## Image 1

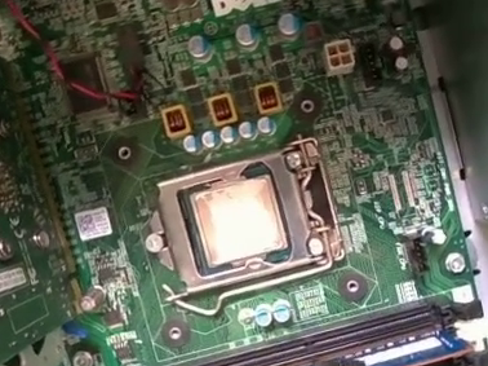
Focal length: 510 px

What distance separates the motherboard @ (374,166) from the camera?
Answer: 20.4cm
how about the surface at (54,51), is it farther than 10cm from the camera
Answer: yep
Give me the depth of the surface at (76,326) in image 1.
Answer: 21.2cm
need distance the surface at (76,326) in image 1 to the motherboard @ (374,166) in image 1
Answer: 13.8cm
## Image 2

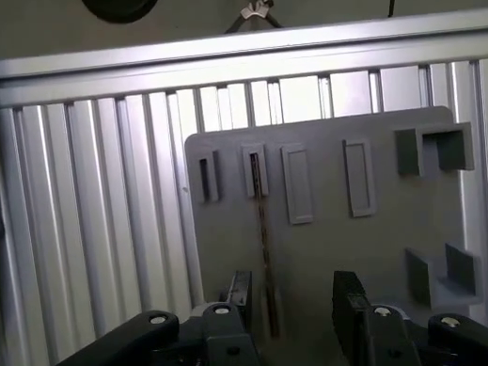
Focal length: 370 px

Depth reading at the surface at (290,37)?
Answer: 27.9cm
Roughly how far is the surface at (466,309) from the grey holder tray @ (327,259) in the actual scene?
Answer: 12.1cm
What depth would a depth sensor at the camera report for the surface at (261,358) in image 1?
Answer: 20.1cm
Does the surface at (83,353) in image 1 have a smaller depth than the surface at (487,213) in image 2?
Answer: yep
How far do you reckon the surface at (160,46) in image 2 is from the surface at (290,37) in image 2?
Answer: 9.9cm
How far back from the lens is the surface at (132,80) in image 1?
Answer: 21.0cm
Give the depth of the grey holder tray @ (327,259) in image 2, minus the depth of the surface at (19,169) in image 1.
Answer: 9.6cm
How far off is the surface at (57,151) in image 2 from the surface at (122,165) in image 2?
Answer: 5.2cm
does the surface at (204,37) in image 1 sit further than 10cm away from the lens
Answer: yep
